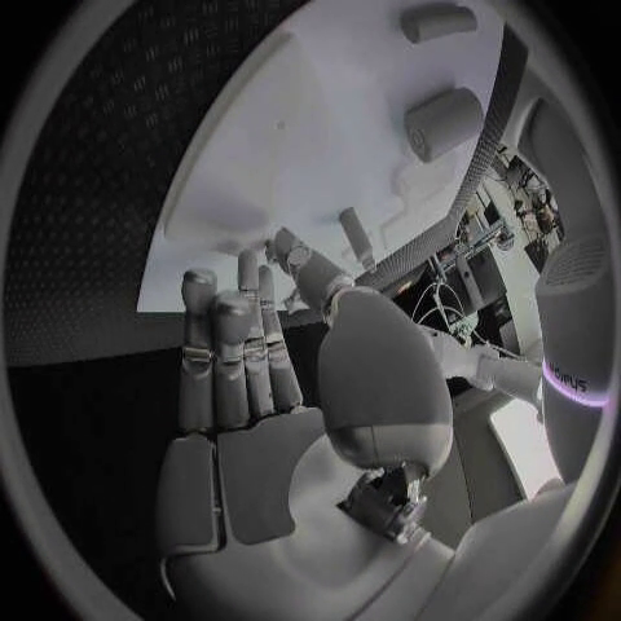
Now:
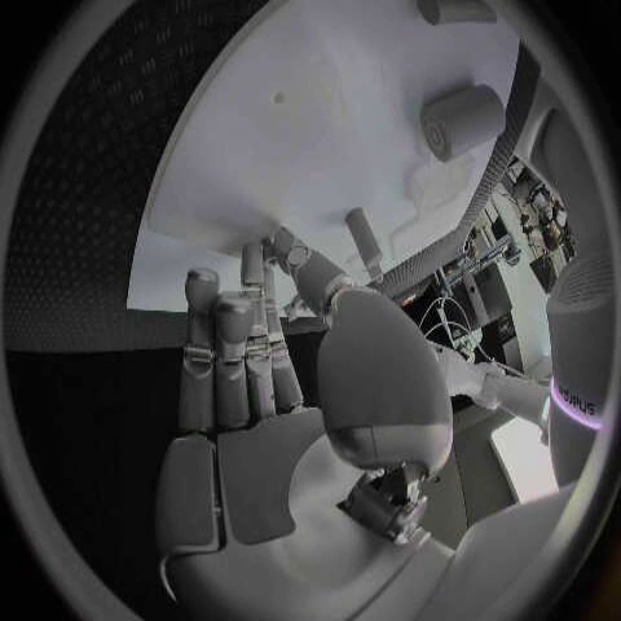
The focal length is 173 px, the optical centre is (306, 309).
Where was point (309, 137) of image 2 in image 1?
[305, 152]
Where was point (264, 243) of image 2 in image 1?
[267, 245]
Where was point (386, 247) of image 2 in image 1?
[377, 239]
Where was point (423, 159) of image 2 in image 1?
[408, 160]
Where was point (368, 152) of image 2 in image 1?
[356, 158]
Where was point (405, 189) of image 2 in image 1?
[392, 186]
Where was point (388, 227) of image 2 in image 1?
[378, 221]
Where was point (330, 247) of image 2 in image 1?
[325, 243]
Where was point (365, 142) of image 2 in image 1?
[353, 151]
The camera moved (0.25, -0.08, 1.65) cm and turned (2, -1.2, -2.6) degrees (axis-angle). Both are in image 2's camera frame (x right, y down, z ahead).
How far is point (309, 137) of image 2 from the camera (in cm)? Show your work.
In image 1: (305, 152)
Lens distortion: too large to triangulate
Estimated depth ≈ 7.2 cm
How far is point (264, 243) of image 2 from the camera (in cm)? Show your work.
In image 1: (267, 245)
Lens distortion: too large to triangulate
Estimated depth ≈ 12.1 cm
